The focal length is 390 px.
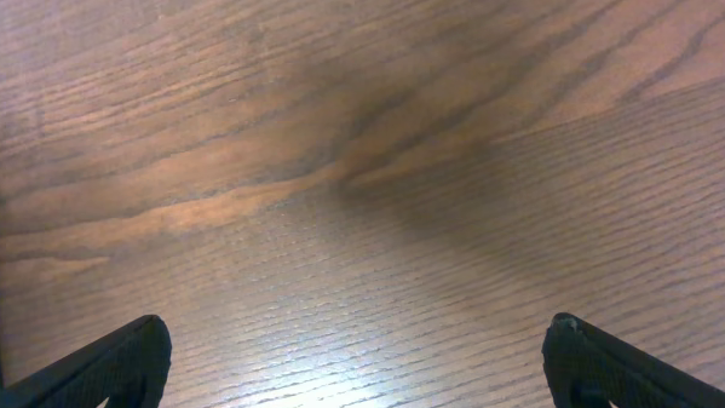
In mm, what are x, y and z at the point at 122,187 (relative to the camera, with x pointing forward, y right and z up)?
(216, -135, 10)

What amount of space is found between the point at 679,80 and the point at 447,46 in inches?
4.46

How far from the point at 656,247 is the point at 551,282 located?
0.05 meters

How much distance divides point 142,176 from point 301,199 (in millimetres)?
94

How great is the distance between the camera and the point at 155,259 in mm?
209

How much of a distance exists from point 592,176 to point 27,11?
34.3 cm

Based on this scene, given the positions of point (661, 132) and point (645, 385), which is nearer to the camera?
point (645, 385)

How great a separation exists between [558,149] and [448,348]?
0.11 metres

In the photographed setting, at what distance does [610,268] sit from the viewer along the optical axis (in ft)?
0.61

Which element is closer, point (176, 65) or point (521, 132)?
point (521, 132)

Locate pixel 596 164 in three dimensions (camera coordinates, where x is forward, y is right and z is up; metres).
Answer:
(0.193, 0.113, 0.019)

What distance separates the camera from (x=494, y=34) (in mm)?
207

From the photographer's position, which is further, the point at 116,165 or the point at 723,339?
the point at 116,165

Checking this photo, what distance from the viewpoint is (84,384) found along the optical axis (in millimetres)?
68

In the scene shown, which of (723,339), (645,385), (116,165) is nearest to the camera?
(645,385)

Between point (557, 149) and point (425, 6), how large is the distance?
10.3 cm

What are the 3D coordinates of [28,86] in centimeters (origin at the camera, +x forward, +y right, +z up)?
(23.1, -20.4, 7.2)

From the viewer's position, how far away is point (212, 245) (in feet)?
0.68

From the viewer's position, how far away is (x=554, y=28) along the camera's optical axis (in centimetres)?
20.4

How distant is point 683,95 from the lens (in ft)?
0.63

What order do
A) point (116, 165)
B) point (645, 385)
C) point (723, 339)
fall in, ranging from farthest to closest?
point (116, 165) → point (723, 339) → point (645, 385)

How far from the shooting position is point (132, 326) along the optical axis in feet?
0.27

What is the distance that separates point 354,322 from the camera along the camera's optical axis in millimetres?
194
